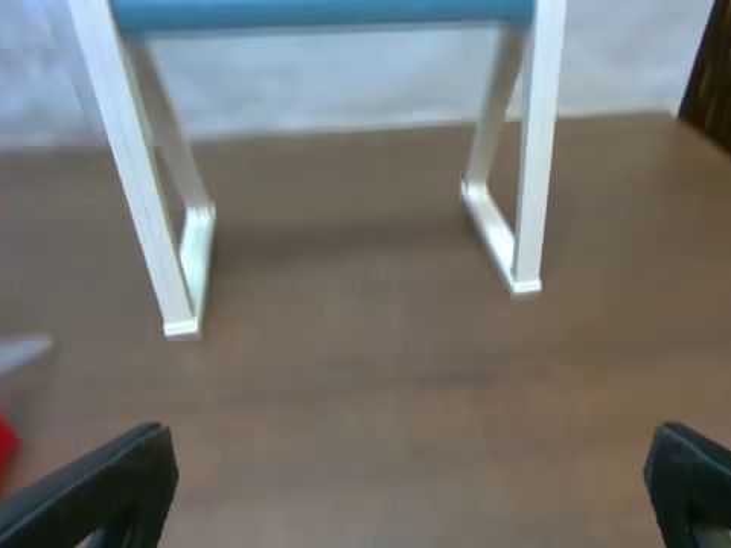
Between the spot at pixel (34,204) and the spot at pixel (119,46), the one lying at greater depth is the spot at pixel (34,204).
In this photo, of the spot at pixel (696,169) and the spot at pixel (111,398), the one closer to the camera is the spot at pixel (111,398).
The front-to-back separation from the spot at pixel (15,522) back to the spot at pixel (156,69) is 31.0 cm.
Measured in 3D, the distance from the spot at pixel (696,169) to the spot at pixel (542,223) is 34.1 cm.
The camera depth at the spot at pixel (542,223) is 40.2 cm.
Measured in 3D, the distance from the spot at pixel (15,522) to the spot at pixel (156,69) is 37.4 cm.
Straight-line distance, the spot at pixel (34,204) to the spot at pixel (119,46): 32.0 cm.
